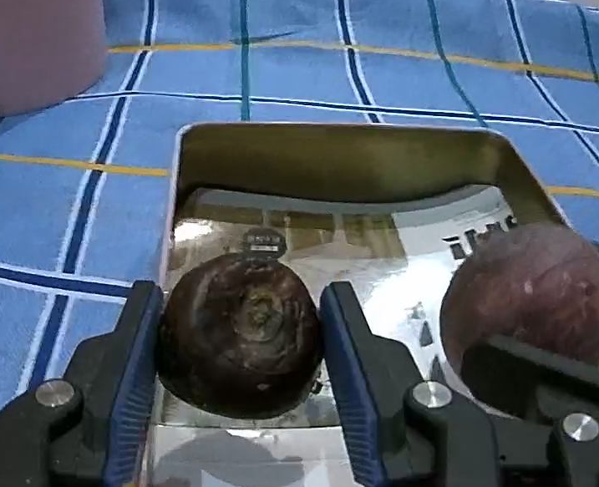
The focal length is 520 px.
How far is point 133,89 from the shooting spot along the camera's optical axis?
31.0 cm

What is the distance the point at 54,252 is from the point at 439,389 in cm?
17.2

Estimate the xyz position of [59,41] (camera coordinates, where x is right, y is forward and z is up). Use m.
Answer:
(-0.148, 0.276, 0.123)

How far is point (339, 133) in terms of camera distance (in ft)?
0.708

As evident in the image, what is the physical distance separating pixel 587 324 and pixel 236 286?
0.273 ft

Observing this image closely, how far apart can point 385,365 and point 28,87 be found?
283mm

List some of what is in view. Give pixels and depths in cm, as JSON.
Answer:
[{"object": "open rectangular metal tin", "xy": [342, 144], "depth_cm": 22.0}]

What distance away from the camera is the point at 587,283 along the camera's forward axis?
0.363 feet

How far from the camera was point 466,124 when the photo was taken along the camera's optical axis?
1.036 ft

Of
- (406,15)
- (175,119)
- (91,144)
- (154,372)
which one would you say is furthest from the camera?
(406,15)

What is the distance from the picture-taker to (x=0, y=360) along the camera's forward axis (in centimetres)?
15.9

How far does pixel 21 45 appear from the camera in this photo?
10.14 inches

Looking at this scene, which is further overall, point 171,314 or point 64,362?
point 64,362

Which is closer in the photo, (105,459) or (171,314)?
(105,459)

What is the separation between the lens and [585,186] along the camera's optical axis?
0.912ft

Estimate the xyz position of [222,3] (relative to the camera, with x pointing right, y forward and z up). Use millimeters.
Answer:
(-58, 368, 187)

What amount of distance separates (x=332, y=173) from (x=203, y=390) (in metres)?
0.145

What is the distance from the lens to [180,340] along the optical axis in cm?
10.5
